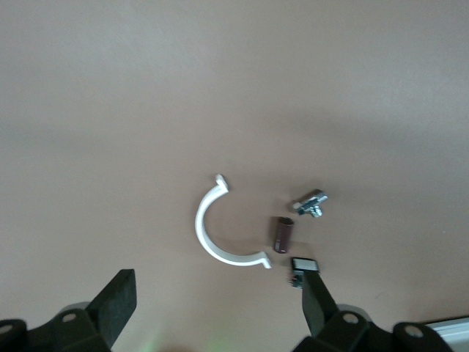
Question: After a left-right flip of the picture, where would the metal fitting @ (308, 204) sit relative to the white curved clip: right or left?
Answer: left

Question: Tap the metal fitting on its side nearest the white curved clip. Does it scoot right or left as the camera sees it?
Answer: right

